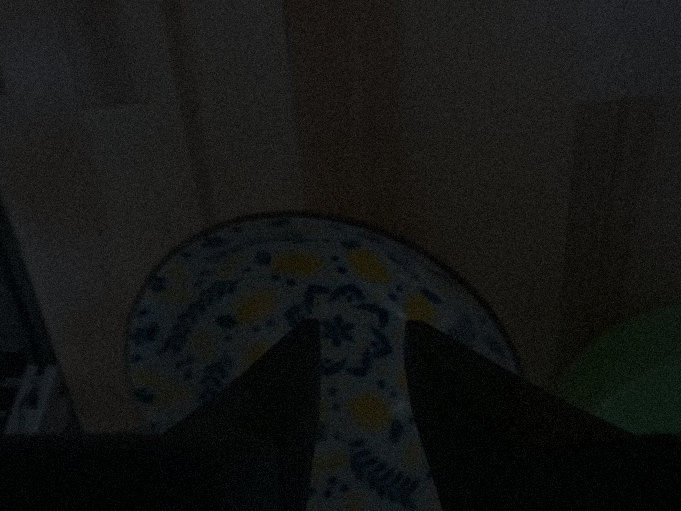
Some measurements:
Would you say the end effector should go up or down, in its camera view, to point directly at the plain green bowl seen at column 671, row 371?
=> down
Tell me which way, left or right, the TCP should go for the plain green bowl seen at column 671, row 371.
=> right
